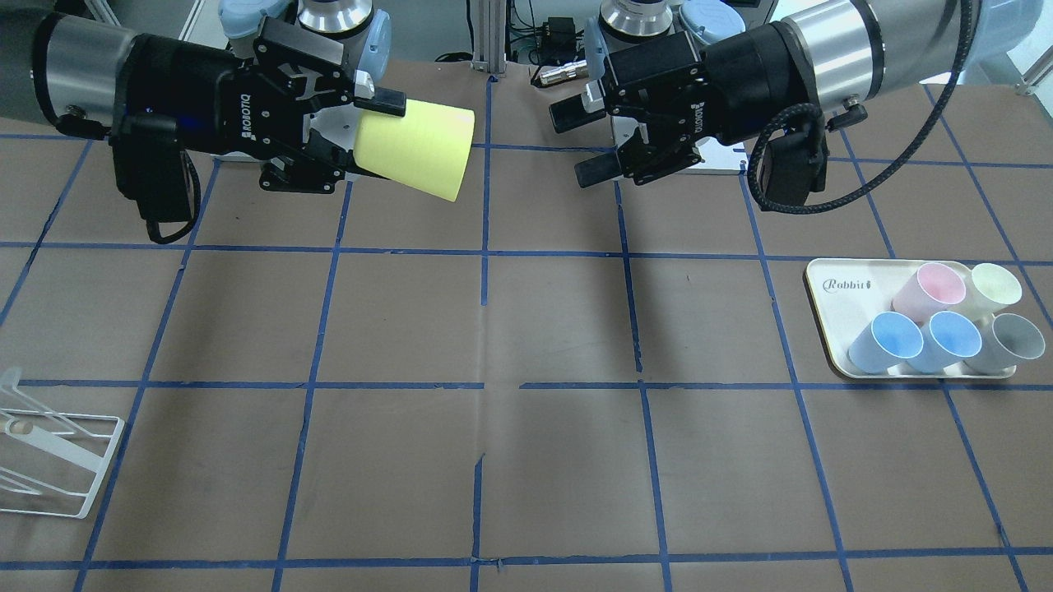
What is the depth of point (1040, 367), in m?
0.905
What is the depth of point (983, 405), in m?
0.874
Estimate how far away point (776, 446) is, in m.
0.828
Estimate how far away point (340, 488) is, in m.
0.771
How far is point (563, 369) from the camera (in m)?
0.869
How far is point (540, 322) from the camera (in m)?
0.911
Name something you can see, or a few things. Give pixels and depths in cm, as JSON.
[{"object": "pink plastic cup", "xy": [934, 289], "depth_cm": 92.2}, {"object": "grey plastic cup", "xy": [1006, 340], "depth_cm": 87.9}, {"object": "pale yellow plastic cup", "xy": [989, 288], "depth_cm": 92.2}, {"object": "cream rabbit tray", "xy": [846, 294], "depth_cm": 95.4}, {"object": "silver cylindrical connector", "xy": [551, 76], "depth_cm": 116.6}]
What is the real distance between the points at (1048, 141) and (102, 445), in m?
1.756
